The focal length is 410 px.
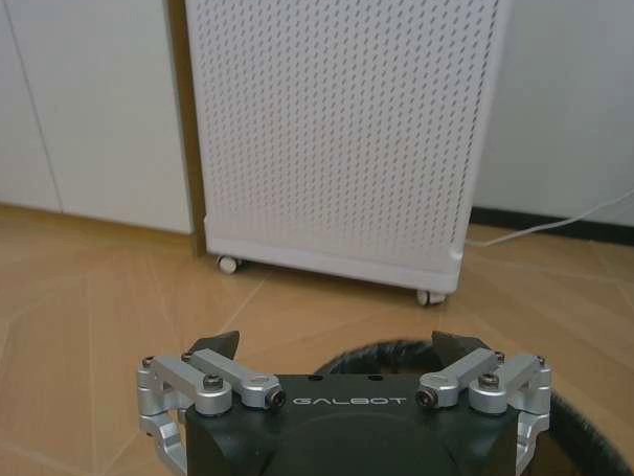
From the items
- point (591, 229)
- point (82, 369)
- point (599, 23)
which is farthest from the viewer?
point (591, 229)

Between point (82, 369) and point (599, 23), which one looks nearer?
point (82, 369)

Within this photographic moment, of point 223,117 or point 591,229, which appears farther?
point 591,229

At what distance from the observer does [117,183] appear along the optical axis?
1.00m

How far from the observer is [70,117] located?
95.8cm

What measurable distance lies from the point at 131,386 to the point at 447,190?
0.63 meters

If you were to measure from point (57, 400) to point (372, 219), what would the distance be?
61.2cm

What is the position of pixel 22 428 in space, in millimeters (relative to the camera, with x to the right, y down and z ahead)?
(-423, 273, 580)

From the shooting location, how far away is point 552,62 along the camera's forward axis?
1.05 meters

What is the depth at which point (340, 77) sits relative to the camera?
71.3 cm

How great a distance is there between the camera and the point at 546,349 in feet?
2.49

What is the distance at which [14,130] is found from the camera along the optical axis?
1.02 metres

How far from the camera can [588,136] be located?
3.583 ft

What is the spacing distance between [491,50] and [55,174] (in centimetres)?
102.9

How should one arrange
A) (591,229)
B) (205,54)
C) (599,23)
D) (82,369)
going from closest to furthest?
(82,369) < (205,54) < (599,23) < (591,229)

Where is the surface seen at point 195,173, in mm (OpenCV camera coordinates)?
(-275, -146, 931)

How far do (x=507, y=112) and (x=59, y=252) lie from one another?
1.25m

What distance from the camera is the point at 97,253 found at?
1.05 metres

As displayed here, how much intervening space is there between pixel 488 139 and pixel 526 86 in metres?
0.16

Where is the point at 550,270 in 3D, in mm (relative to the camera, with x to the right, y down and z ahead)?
(589, 82, 1033)

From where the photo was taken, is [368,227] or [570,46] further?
[570,46]

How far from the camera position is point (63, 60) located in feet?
2.96

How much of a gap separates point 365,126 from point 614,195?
2.741 feet
